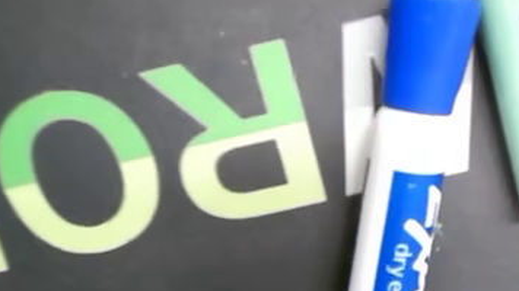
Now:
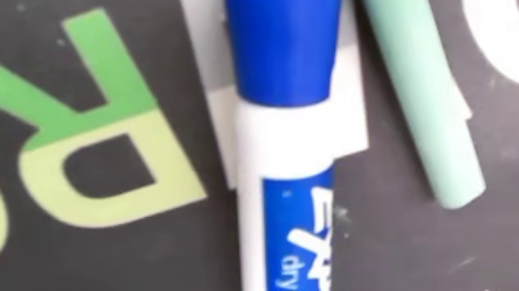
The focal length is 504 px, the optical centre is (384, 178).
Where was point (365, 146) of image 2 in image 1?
[467, 168]
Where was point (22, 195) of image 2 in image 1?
[176, 183]
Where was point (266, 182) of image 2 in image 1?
[395, 174]
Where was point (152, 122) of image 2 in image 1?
[297, 132]
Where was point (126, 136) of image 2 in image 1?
[273, 141]
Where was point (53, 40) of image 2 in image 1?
[239, 59]
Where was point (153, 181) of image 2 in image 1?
[286, 182]
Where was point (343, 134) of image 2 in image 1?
[448, 156]
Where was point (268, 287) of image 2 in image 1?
[379, 272]
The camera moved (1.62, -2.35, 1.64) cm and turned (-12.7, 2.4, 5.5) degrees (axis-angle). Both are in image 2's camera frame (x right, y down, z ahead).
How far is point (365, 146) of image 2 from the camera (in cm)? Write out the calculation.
Match in image 1: (467, 168)
Lens distortion: small
Without the rotation = (467, 168) rotated by (12.7, -2.4, -5.5) degrees = (441, 47)
Disparity in y = 47 - 146 = -99 px
Pixels from centre = 47 - 178 = -131 px
Depth = (focal length * move down - pixels from centre * move ahead) / disparity = (504 * (-2.35) - (-131) * 1.64) / (-99) = (-1184.4 - (-214.84)) / (-99) = -969.56 / (-99) = 9.8 cm
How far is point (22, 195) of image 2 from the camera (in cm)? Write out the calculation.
Match in image 1: (176, 183)
Lens distortion: small
Without the rotation = (176, 183) rotated by (12.7, -2.4, -5.5) degrees = (143, 91)
Disparity in x = 143 - 22 = 121 px
Pixels from centre = 143 - 384 = -241 px
Depth = (focal length * move right - pixels from centre * move ahead) / disparity = (504 * 1.62 - (-241) * 1.64) / 121 = (816.48 - (-395.24)) / 121 = 1211.72 / 121 = 10.0 cm
